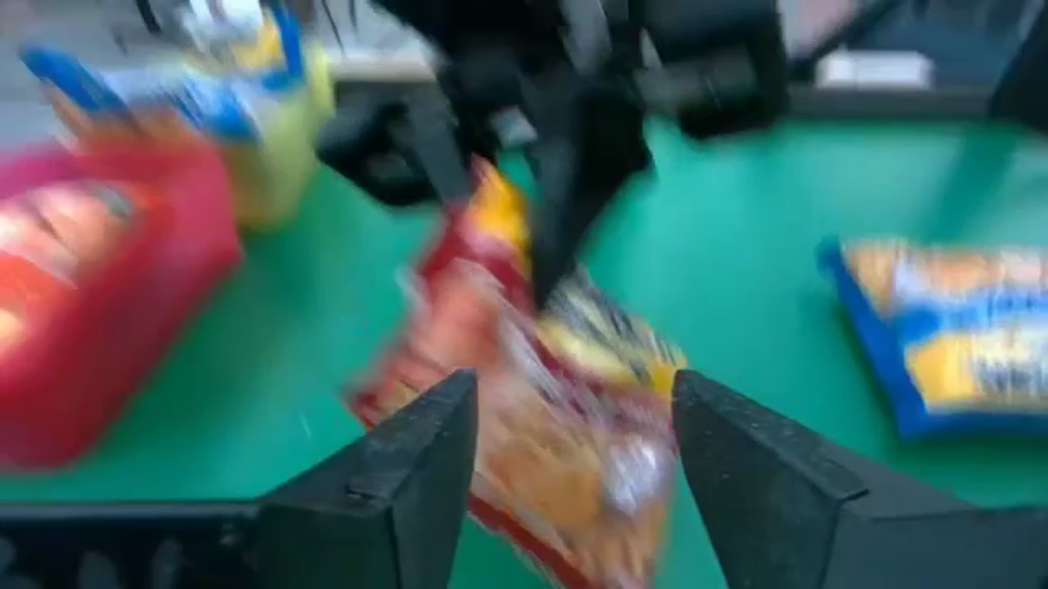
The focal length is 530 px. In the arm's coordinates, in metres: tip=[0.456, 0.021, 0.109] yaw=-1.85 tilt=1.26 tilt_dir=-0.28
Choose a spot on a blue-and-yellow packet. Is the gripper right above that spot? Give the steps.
Blue-and-yellow packet: at (947, 305)
Going straight down, the gripper lands at: (570, 501)
Error right in the image: about 0.178 m
Error up in the image: about 0.111 m
Image right, in the arm's axes = (cos(yaw), sin(yaw)) = (cos(-1.85), sin(-1.85)) = (-0.276, -0.961)
Image up, in the arm's axes = (-sin(yaw), cos(yaw)) = (0.961, -0.276)
Move = error right * image right + error up * image up = 0.178 * (-0.276, -0.961) + 0.111 * (0.961, -0.276) = (0.058, -0.202) m
Goal = tip + move = (0.456, 0.021) + (0.058, -0.202) = (0.514, -0.181) m
Distance to move = sqrt(0.058^2 + (-0.202)^2) = 0.210 m
Lined up (within 0.02 m)? 0.210 >= 0.02, so no
